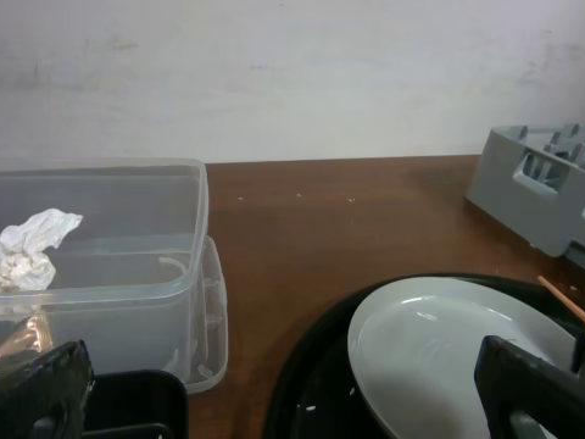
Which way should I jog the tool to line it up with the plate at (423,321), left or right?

right

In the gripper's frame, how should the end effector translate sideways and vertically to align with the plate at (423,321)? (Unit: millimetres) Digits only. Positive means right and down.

(118, 157)

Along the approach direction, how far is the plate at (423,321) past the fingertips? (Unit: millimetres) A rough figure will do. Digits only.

198

